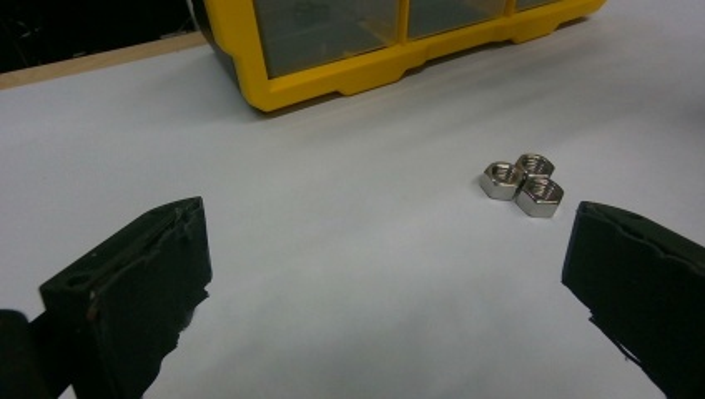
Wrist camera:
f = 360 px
Before the grasp: does the steel nut located at (539, 197) fit within a 1 centimetre grip aperture? no
Compute the depth of the wooden strip in camera coordinates. (in centimeters) Just the number. 35.6
